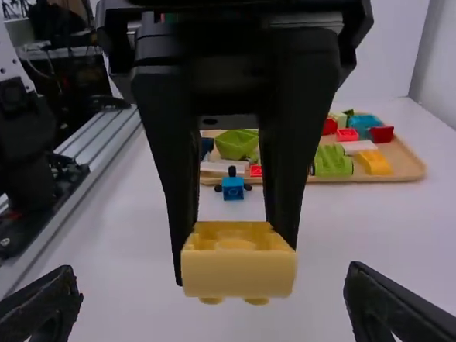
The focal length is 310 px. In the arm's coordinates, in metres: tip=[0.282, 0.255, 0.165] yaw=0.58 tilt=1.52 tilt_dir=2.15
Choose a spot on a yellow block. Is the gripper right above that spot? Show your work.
Yellow block: pixel (239, 274)
Spot straight below the gripper: (211, 281)
Error right in the picture ≈ 0.009 m
Error up in the picture ≈ -0.007 m, after correcting for the viewing angle (in raw pixels, the point is above the landing spot)
Picture right, in the arm's axes = (cos(yaw), sin(yaw)) = (cos(0.58), sin(0.58)) = (0.836, 0.548)
Picture up, in the arm's axes = (-sin(yaw), cos(yaw)) = (-0.548, 0.836)
Move = error right × picture right + error up × picture up = 0.009 × (0.836, 0.548) + (-0.007) × (-0.548, 0.836) = (0.011, -0.001) m
New position = tip + move = (0.282, 0.255) + (0.011, -0.001) = (0.293, 0.254) m
Distance to move = √(0.011² + (-0.001)²) = 0.011 m
Lined up (within 0.02 m)? 0.011 < 0.02, so yes
